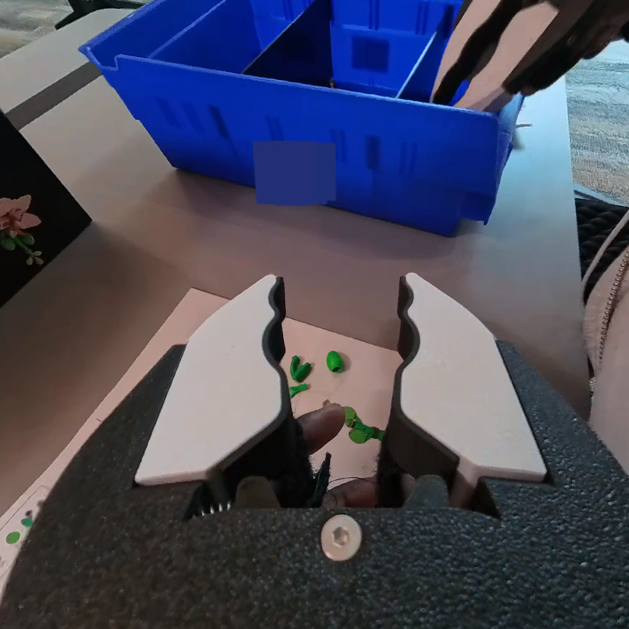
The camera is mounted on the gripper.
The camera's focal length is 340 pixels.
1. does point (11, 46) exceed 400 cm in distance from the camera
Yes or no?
No.
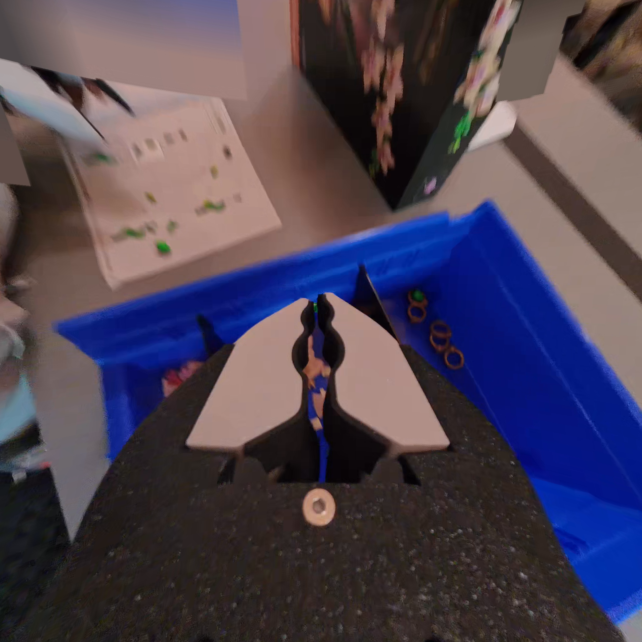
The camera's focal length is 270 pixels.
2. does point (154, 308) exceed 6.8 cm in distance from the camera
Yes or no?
Yes.
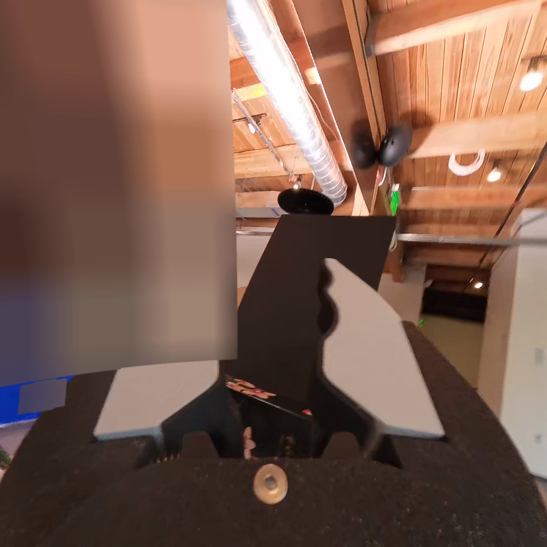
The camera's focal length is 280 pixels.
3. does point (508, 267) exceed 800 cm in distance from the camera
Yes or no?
No.
